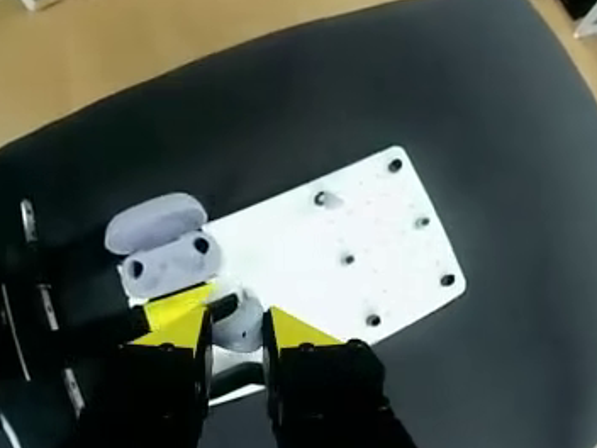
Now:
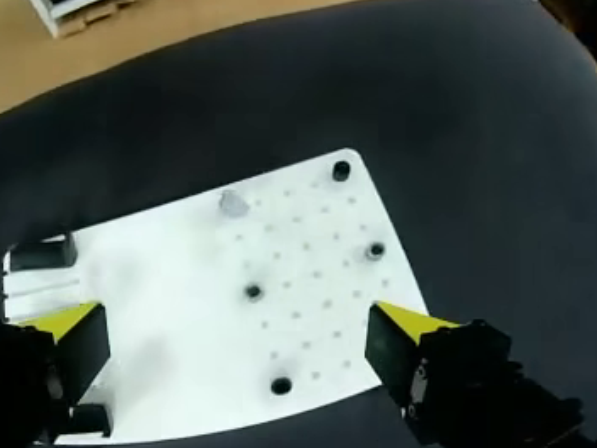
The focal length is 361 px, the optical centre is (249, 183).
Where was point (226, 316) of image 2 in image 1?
[331, 277]
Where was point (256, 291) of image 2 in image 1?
[351, 258]
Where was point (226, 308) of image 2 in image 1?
[330, 272]
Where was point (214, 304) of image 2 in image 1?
[322, 270]
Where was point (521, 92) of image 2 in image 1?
[513, 90]
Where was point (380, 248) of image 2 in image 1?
[426, 221]
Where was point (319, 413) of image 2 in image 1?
[400, 335]
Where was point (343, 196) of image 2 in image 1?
[397, 183]
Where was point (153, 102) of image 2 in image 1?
[230, 109]
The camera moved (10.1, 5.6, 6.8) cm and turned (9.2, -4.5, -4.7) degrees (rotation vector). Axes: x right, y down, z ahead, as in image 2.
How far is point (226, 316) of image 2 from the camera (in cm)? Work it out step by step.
In image 1: (331, 277)
Lens distortion: too large to triangulate
Depth by eye ≈ 21.2 cm
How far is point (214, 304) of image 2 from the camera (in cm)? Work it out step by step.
In image 1: (322, 270)
Lens distortion: small
With the camera's turn undone = (322, 270) rotated by (-9.2, 4.5, 4.7) degrees = (347, 344)
Parallax in x = 347 − 214 = 133 px
Pixels from centre = 347 − 249 = 98 px
Depth = (focal length × move right − pixels from centre × move ahead) / parallax = (361 × 10.1 − 98 × 6.8) / 133 = (3646.1 − 666.4) / 133 = 2979.7 / 133 = 22.4 cm
